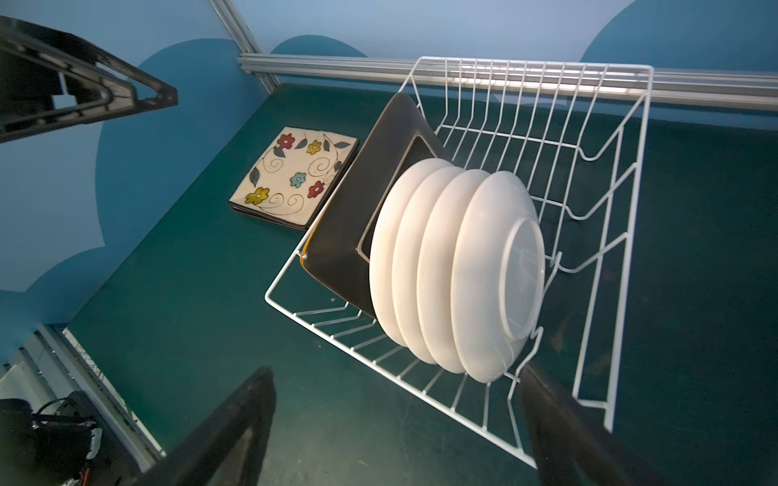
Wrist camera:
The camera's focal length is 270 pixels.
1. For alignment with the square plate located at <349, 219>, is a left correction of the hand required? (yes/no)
Yes
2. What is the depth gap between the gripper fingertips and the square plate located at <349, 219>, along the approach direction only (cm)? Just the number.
15.0
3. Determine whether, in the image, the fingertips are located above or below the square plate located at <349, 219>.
Below
